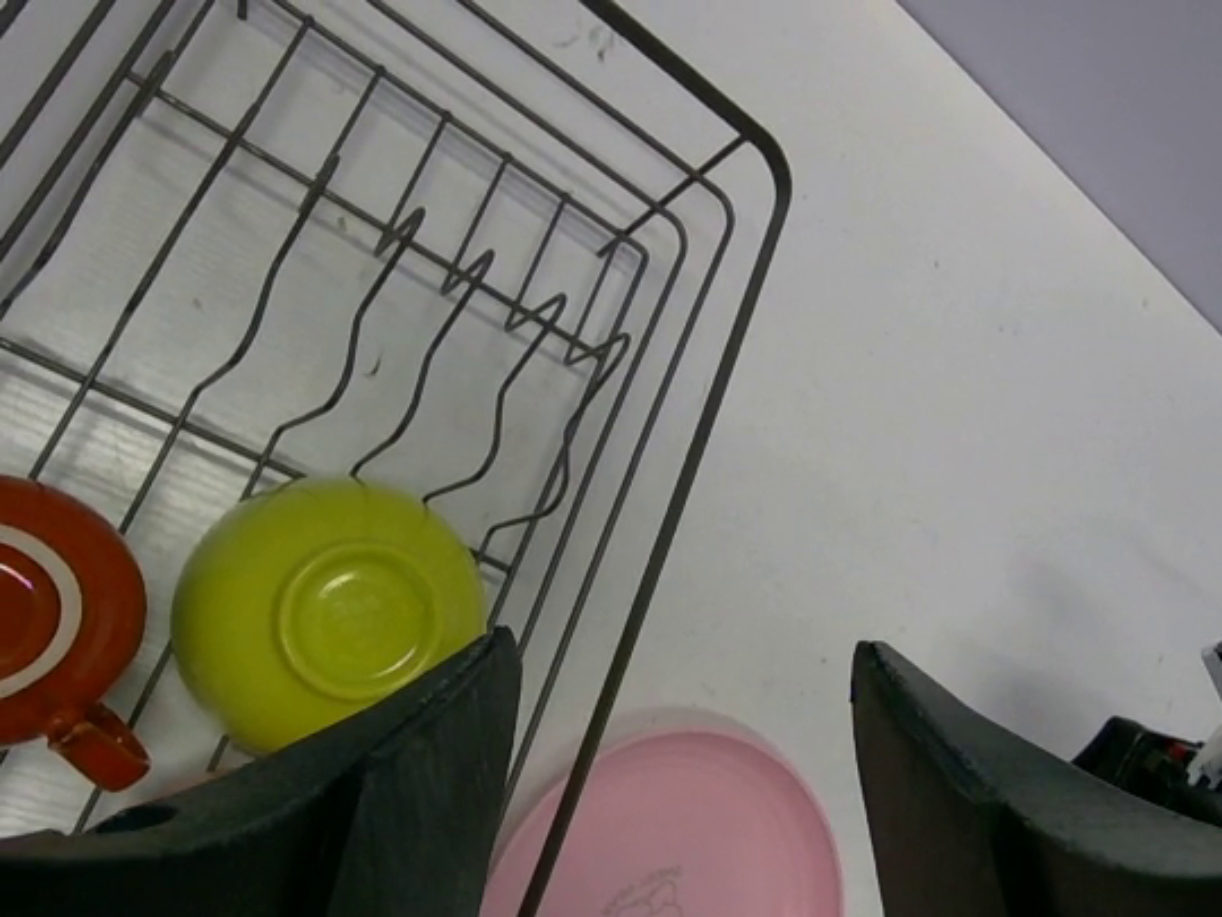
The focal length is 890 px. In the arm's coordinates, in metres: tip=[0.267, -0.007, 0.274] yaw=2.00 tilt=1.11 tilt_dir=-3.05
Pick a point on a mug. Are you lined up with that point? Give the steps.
Mug: at (71, 583)
Spot straight below the gripper: (407, 652)
Error right in the image ≈ -0.096 m
Error up in the image ≈ 0.018 m
Image right, in the arm's axes = (cos(yaw), sin(yaw)) = (cos(2.00), sin(2.00)) = (-0.416, 0.909)
Image up, in the arm's axes = (-sin(yaw), cos(yaw)) = (-0.909, -0.416)
Move = error right · image right + error up · image up = -0.096 · (-0.416, 0.909) + 0.018 · (-0.909, -0.416) = (0.024, -0.095) m
Goal = tip + move = (0.267, -0.007) + (0.024, -0.095) = (0.291, -0.102) m
Distance to move = √(0.024² + (-0.095)²) = 0.098 m
Lined up (within 0.02 m)? 0.098 ≥ 0.02, so no
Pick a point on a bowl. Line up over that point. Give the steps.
Bowl: at (326, 589)
Spot straight below the gripper: (407, 652)
Error right in the image ≈ -0.027 m
Error up in the image ≈ 0.020 m
Image right, in the arm's axes = (cos(yaw), sin(yaw)) = (cos(2.00), sin(2.00)) = (-0.416, 0.909)
Image up, in the arm's axes = (-sin(yaw), cos(yaw)) = (-0.909, -0.416)
Move = error right · image right + error up · image up = -0.027 · (-0.416, 0.909) + 0.020 · (-0.909, -0.416) = (-0.007, -0.033) m
Goal = tip + move = (0.267, -0.007) + (-0.007, -0.033) = (0.260, -0.040) m
Distance to move = √((-0.007)² + (-0.033)²) = 0.034 m
Lined up to begin with (within 0.02 m)? 0.034 ≥ 0.02, so no
